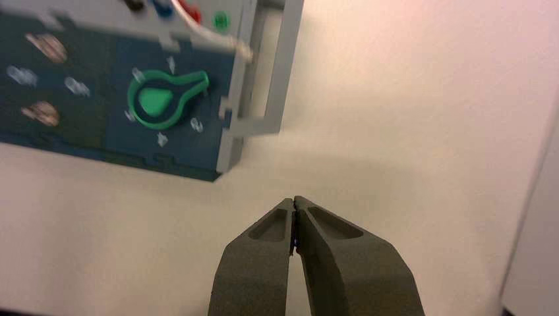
Of the spot at (211, 112) and the spot at (288, 162), the camera is closer to the spot at (211, 112).
From the look of it, the spot at (356, 40) is 12.0 inches from the camera.
The distance from the camera to the spot at (316, 103) is 12.3 inches.
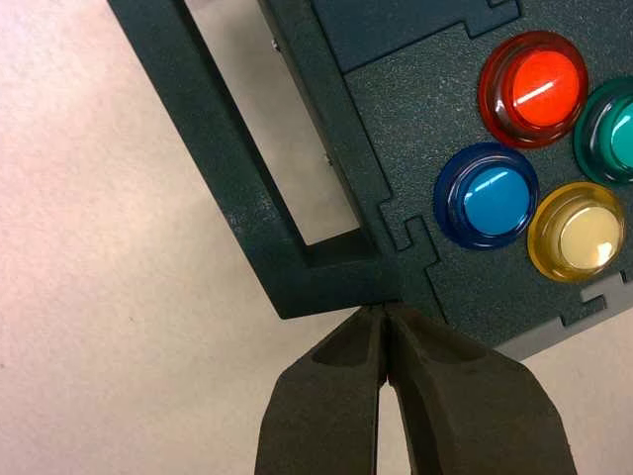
Of the spot at (304, 166) and the spot at (293, 435), the camera is closer to the spot at (293, 435).
From the look of it, the spot at (440, 134) is 4.7 inches from the camera.
The distance from the camera to the spot at (69, 334) is 8.6 inches.
